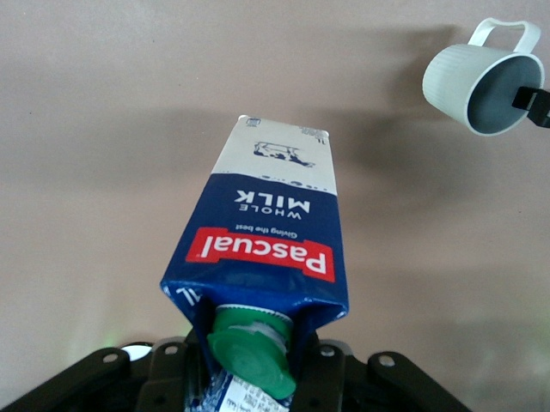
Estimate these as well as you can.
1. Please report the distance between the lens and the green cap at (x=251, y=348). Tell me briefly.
104 millimeters from the camera.
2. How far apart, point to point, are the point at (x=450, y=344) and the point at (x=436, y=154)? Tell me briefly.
Approximately 415 millimeters.
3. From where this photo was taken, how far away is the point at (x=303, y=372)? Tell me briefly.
Approximately 99 millimeters.
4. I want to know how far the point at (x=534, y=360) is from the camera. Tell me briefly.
That's 689 millimeters.
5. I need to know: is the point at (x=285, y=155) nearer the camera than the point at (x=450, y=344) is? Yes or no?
Yes
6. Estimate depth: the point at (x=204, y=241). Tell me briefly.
Close to 117 millimeters.
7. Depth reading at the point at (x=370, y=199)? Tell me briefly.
The depth is 518 millimeters.
